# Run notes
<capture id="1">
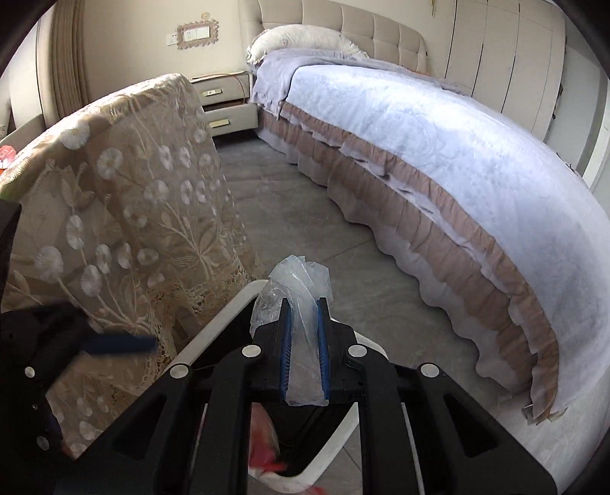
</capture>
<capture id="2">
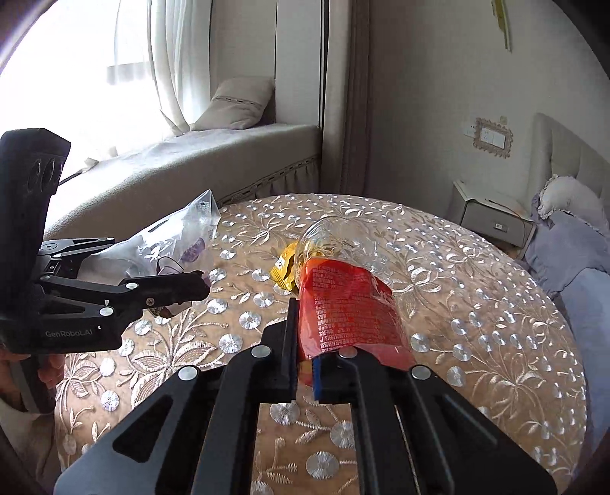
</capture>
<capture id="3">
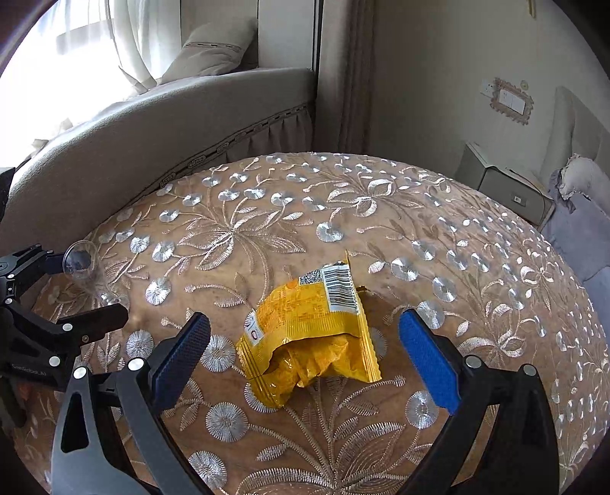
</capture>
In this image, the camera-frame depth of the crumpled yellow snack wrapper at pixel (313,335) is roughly 4 inches.
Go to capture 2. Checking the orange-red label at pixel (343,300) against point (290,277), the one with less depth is the orange-red label at pixel (343,300).
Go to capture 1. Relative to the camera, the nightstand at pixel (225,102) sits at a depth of 44 inches.
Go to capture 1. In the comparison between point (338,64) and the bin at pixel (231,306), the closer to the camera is the bin at pixel (231,306).
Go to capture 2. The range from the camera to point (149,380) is 7 inches.
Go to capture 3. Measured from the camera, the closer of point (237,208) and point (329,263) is point (329,263).
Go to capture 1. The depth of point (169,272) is 9 inches.
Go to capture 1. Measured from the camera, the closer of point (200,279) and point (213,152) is point (200,279).
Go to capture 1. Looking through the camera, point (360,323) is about 23 inches away.
